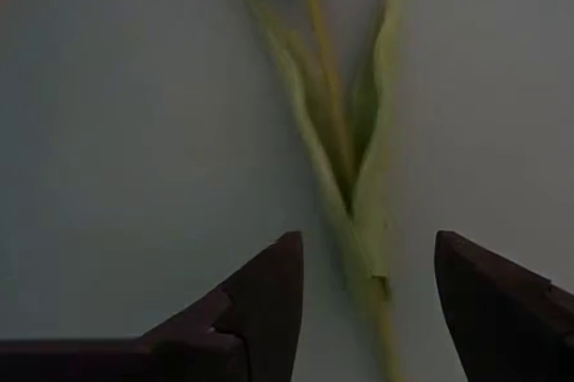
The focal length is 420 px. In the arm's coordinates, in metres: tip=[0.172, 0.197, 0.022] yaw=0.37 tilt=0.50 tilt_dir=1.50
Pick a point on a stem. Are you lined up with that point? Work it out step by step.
Stem: pixel (346, 170)
Spot straight below the gripper: (334, 240)
Error right in the picture ≈ 0.003 m
Error up in the picture ≈ 0.025 m
Picture right, in the arm's axes = (cos(yaw), sin(yaw)) = (cos(0.37), sin(0.37)) = (0.932, 0.362)
Picture up, in the arm's axes = (-sin(yaw), cos(yaw)) = (-0.362, 0.932)
Move = error right * picture right + error up * picture up = 0.003 * (0.932, 0.362) + 0.025 * (-0.362, 0.932) = (-0.006, 0.024) m
New position = tip + move = (0.172, 0.197) + (-0.006, 0.024) = (0.166, 0.221) m
Length of the move = sqrt((-0.006)^2 + 0.024^2) = 0.025 m
Lined up (within 0.02 m)? 0.025 >= 0.02, so no
